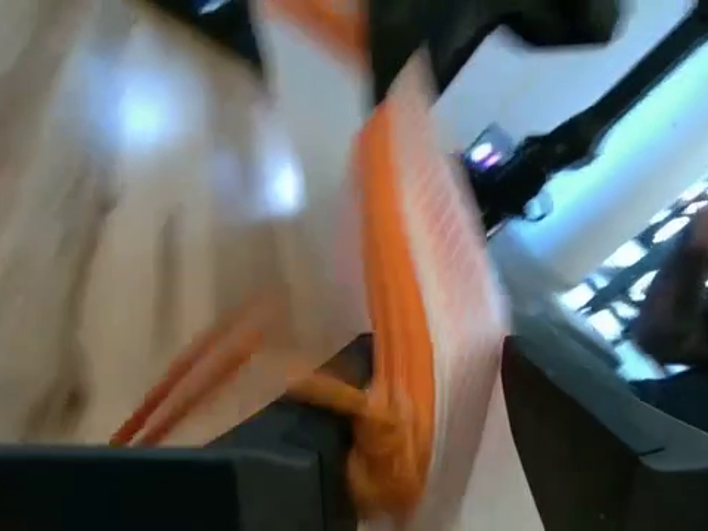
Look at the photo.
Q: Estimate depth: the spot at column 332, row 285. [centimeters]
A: 29.2 cm
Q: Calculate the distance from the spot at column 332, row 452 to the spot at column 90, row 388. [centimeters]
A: 13.1 cm
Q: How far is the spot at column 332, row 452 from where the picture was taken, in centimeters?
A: 6.5 cm
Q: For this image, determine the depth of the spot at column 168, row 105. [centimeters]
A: 32.3 cm
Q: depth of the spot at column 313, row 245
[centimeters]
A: 31.1 cm
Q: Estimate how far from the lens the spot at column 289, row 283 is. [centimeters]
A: 26.7 cm
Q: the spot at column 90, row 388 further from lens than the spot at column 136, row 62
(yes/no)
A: no
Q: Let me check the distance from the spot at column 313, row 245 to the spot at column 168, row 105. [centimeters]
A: 13.4 cm
